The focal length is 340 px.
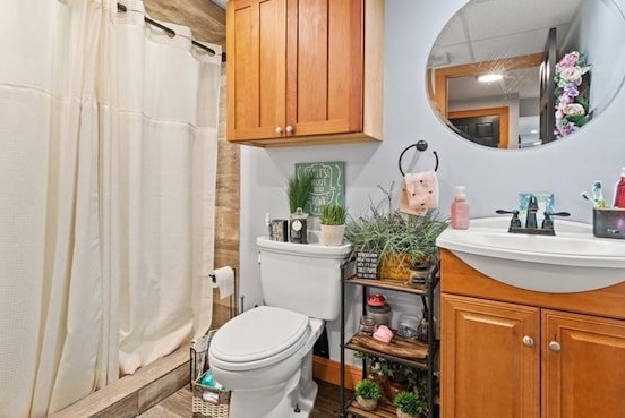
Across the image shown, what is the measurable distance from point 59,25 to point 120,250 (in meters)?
1.11

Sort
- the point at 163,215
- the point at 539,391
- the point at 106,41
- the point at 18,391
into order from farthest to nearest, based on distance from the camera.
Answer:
the point at 163,215
the point at 106,41
the point at 18,391
the point at 539,391

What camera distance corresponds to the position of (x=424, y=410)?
4.83ft

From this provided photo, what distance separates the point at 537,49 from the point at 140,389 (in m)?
2.44

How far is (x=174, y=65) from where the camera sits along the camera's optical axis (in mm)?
2030

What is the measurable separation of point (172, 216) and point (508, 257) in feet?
5.83

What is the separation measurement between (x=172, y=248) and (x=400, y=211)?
1.37 metres

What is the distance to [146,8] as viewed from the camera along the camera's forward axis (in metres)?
1.92

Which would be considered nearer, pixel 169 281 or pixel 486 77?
pixel 486 77

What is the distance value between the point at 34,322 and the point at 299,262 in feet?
3.83

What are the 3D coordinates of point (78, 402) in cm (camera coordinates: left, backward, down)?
(107, -151, 89)

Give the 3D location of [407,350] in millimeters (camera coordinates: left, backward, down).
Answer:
(-413, -1481, 621)

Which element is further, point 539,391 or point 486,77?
point 486,77

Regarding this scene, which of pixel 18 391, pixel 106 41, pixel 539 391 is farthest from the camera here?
pixel 106 41

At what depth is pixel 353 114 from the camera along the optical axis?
154 cm

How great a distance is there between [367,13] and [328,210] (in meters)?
0.93

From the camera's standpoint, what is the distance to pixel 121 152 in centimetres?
179

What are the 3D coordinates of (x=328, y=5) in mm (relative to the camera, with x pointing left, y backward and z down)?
(-75, -1589, -952)

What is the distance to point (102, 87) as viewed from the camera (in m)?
1.66

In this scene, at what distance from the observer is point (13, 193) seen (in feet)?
4.40

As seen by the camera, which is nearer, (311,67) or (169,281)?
(311,67)

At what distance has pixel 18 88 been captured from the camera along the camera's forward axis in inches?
53.4

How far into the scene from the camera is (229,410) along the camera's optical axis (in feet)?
5.08
